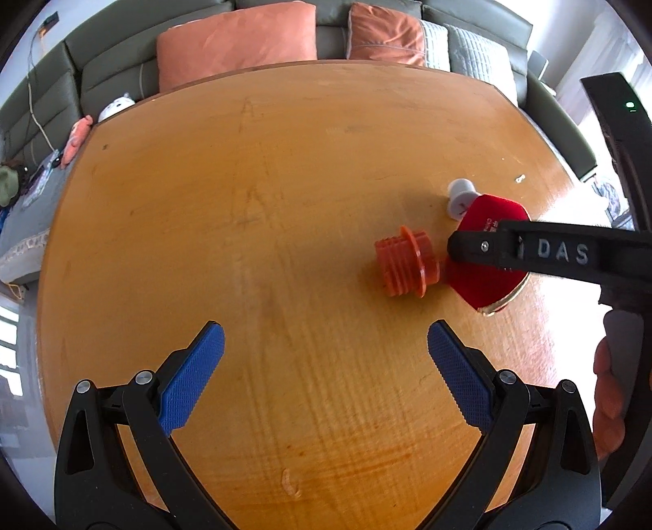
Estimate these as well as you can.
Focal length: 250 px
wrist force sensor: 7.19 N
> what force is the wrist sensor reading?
the wrist sensor is reading 7.19 N.
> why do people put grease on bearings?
grease cuts down friction and wear so the bearing turns smoothly and lasts longer.
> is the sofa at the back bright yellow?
no, it's grey
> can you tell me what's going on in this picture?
a gripper with blue pads is held open over a wooden table, while another black gripper on the right is at a red object next to an orange ridged plastic piece, with a sofa and cushions behind.
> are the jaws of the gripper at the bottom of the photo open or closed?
open
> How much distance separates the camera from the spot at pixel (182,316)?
5.7in
